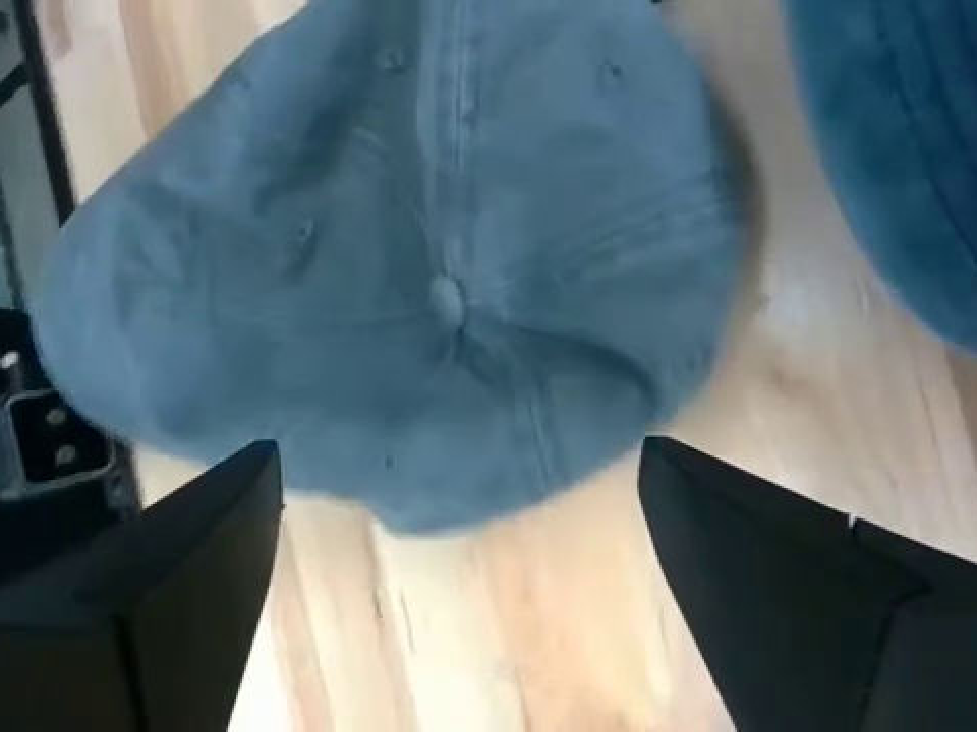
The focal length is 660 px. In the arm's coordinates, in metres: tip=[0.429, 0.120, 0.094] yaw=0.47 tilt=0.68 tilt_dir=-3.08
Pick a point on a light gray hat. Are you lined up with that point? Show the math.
Light gray hat: pixel (438, 285)
Going straight down, the gripper lands at: (608, 418)
Error right in the image ≈ -0.058 m
Error up in the image ≈ 0.032 m
Image right, in the arm's axes = (cos(yaw), sin(yaw)) = (cos(0.47), sin(0.47)) = (0.892, 0.453)
Image up, in the arm's axes = (-sin(yaw), cos(yaw)) = (-0.453, 0.892)
Move = error right × image right + error up × image up = -0.058 × (0.892, 0.453) + 0.032 × (-0.453, 0.892) = (-0.066, 0.002) m
Target = tip + move = (0.429, 0.120) + (-0.066, 0.002) = (0.363, 0.122) m
Length of the move = √((-0.066)² + 0.002²) = 0.066 m
Lined up (within 0.02 m)? 0.066 ≥ 0.02, so no
